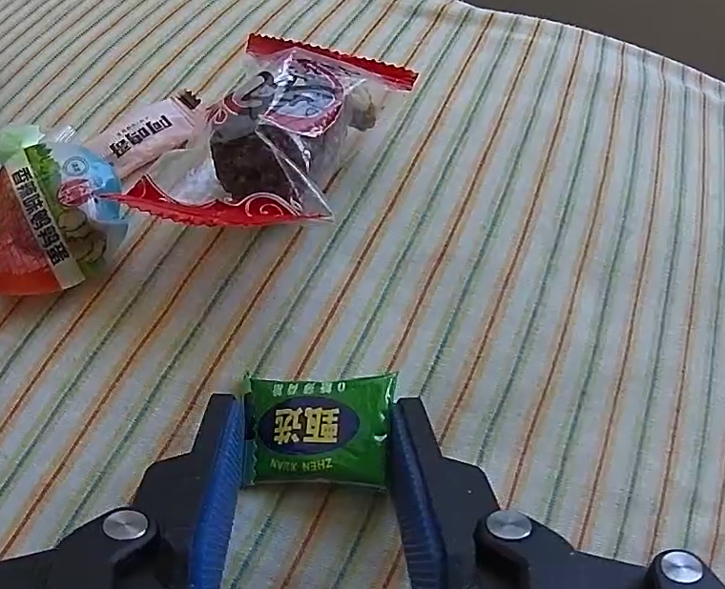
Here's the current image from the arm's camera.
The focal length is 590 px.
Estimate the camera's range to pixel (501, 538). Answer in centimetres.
Pixel (501, 538) sits about 7.7cm away.
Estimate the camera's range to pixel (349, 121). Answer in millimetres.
Maybe 155mm.
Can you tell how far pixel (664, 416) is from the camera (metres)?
The depth is 0.134m.
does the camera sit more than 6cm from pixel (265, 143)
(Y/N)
Y
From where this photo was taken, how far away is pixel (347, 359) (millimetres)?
Pixel (347, 359) sits about 139mm away.
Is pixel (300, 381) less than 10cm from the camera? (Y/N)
N
